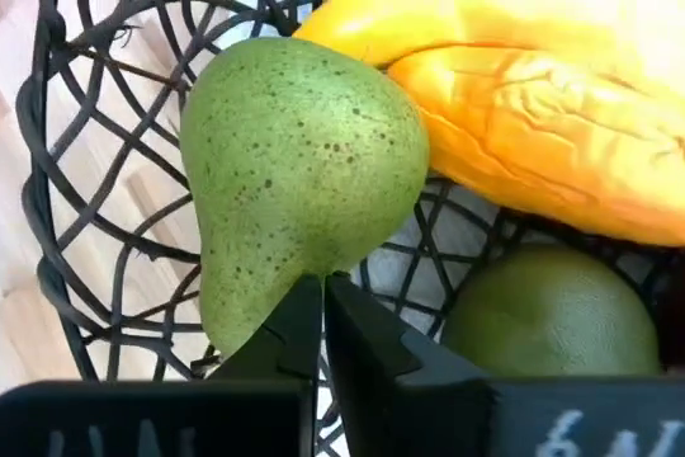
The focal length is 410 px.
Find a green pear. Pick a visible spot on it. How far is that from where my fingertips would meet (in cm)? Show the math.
Where the fingertips would meet: pixel (328, 294), depth ≈ 10.9 cm
Green pear: pixel (305, 137), depth ≈ 10.5 cm
Ahead = object depth - fingertip depth = 10.5 - 10.9 = -0.4 cm
Right of the fingertips ≈ -0.6 cm
Down from the fingertips ≈ -4.1 cm
Distance = √(ahead² + right² + down²) = √((-0.4)² + (-0.6)² + (-4.1)²) = 4.2 cm
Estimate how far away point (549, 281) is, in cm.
13.3
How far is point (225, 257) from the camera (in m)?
0.116
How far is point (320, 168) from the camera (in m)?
0.105
